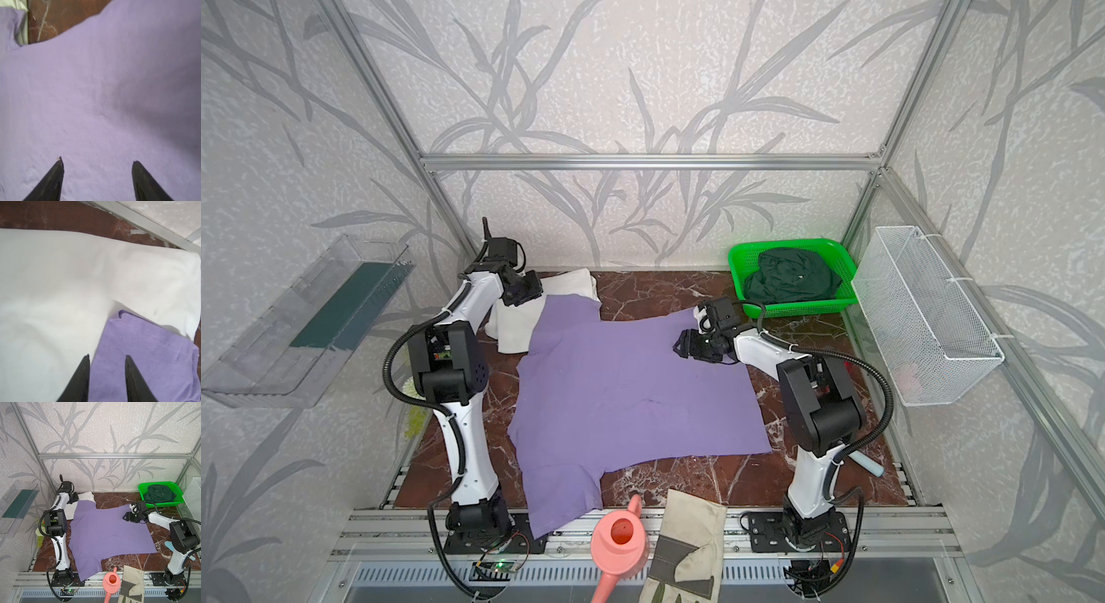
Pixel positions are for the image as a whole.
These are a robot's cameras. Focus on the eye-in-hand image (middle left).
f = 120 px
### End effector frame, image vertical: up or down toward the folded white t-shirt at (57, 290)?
up

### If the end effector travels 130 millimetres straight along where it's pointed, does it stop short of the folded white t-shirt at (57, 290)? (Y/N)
N

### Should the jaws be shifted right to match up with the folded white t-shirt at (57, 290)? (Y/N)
N

